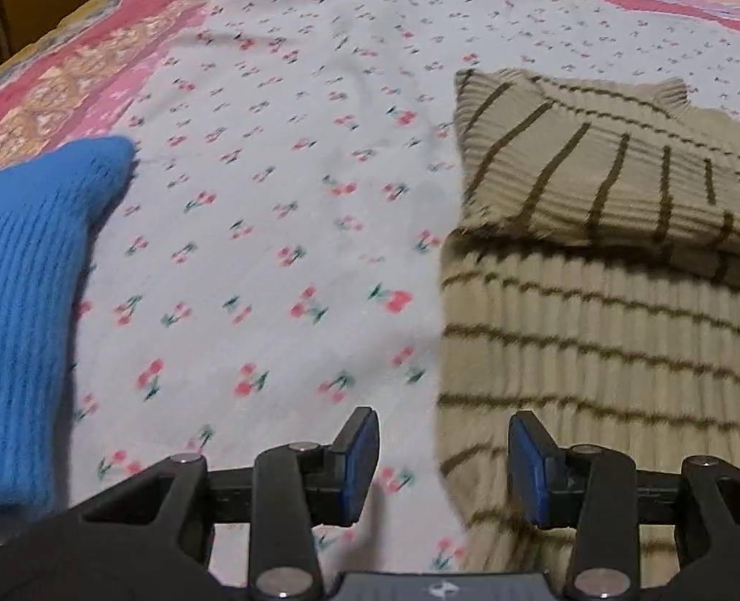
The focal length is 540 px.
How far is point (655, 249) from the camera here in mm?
222

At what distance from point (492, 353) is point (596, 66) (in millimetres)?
326

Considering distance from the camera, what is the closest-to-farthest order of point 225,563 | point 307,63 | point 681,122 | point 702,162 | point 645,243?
point 225,563 < point 645,243 < point 702,162 < point 681,122 < point 307,63

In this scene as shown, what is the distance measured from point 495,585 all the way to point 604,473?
0.131ft

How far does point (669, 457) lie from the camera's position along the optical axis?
0.567 ft

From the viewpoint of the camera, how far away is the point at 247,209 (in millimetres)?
273

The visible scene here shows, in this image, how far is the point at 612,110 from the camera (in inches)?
12.55

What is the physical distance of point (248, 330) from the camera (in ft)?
0.750

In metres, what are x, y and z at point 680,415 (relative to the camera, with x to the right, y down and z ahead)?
(0.121, 0.046, 0.184)

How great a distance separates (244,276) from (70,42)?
52.3cm

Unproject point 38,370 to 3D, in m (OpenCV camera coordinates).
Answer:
(-0.134, 0.027, 0.187)

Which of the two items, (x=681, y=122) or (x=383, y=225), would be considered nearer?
(x=383, y=225)

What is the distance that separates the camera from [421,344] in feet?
0.710

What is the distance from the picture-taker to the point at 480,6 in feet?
1.581

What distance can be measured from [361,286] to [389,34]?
276 millimetres

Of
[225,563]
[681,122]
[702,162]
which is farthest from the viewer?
[681,122]

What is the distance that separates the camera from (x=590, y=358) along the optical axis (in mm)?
204

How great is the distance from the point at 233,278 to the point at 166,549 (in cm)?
19.1

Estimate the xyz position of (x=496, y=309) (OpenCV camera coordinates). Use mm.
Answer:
(51, 4, 214)

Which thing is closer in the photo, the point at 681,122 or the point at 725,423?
the point at 725,423

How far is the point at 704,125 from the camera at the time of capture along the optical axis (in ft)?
1.043

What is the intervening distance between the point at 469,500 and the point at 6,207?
27.0 centimetres
